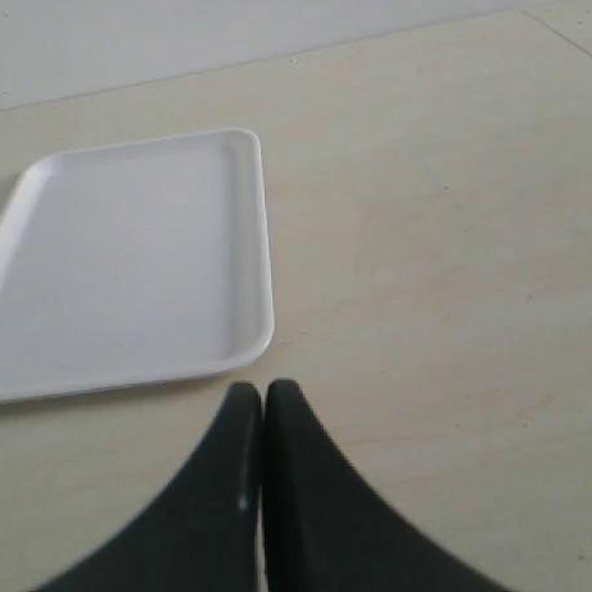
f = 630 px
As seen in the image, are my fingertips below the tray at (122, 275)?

yes

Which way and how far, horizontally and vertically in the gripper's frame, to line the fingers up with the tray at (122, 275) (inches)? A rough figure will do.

3 in to the left; 3 in down

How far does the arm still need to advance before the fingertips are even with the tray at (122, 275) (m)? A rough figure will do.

0.28 m

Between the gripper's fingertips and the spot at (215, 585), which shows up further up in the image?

the gripper's fingertips

